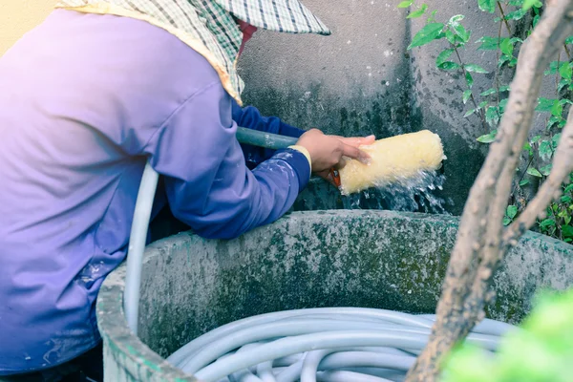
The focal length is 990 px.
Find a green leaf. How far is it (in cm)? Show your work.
Location: (426, 34)
Opposite edges: (408, 48), (442, 24)
Size in pixels = sqrt((442 - 408)^2 + (48 - 24)^2) = 42 px
True size ≈ 8.5 cm
Distance from the camera = focal length * true size / size in pixels = 990 * 8.5 / 42 = 200.4 cm
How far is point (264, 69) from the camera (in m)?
2.38
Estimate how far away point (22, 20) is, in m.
2.33
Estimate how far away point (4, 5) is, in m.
2.31
